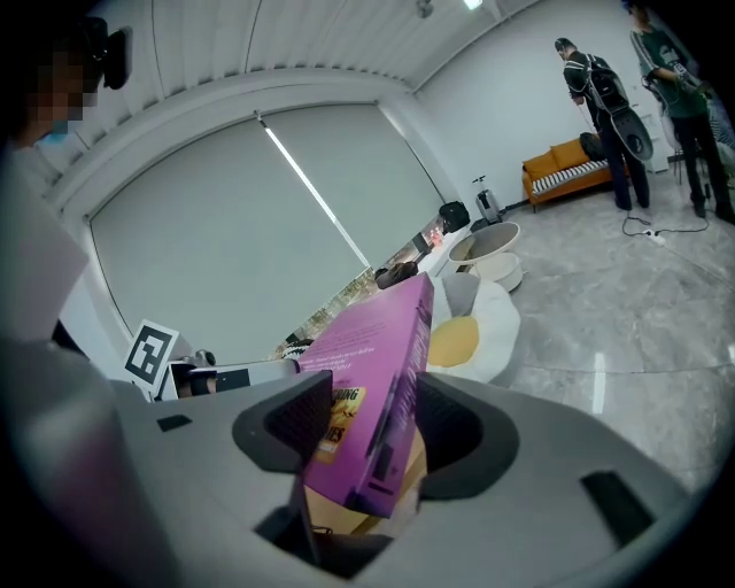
is point (333,232) nearer to camera compared to point (411,164)
True or false?
True

What's the z-distance of point (300,281) from the camera (cm)? Answer in a sentence.
From the viewpoint of this photo, point (300,281) is 119 cm away.

Depth of point (453,402) from the viewer (cm)? Answer in a sentence.
Point (453,402) sits 7 cm from the camera.

Point (519,216) is how far from the camera (cm)? Answer in a sentence.
Point (519,216) has a depth from the camera of 213 cm.

From the camera, how far is point (300,267) (cm)? Answer in a sentence.
Point (300,267) has a depth from the camera of 120 cm.

